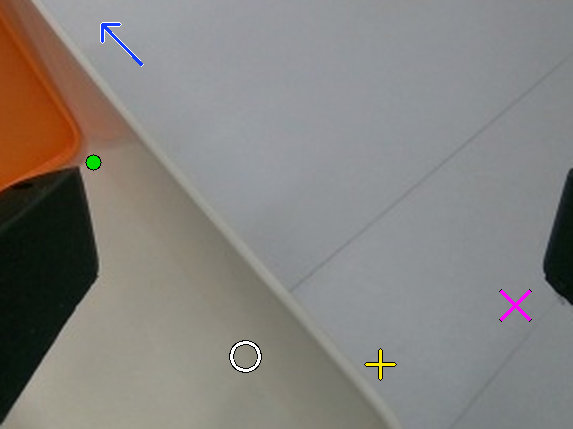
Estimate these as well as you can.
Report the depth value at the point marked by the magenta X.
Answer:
8.9 inches
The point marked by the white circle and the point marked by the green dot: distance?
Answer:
5.1 inches
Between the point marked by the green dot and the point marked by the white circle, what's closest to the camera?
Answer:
the point marked by the white circle
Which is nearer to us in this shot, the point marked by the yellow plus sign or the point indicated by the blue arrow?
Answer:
the point marked by the yellow plus sign
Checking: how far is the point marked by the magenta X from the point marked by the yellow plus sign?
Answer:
3.1 inches
